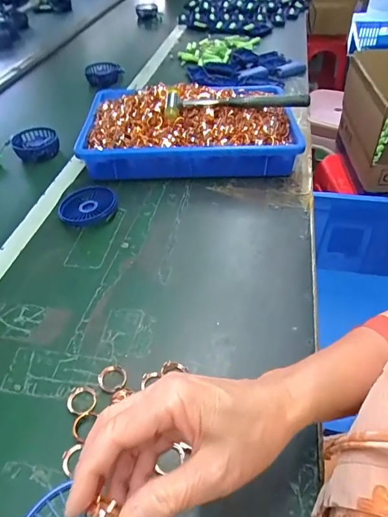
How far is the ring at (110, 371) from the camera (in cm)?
38.1
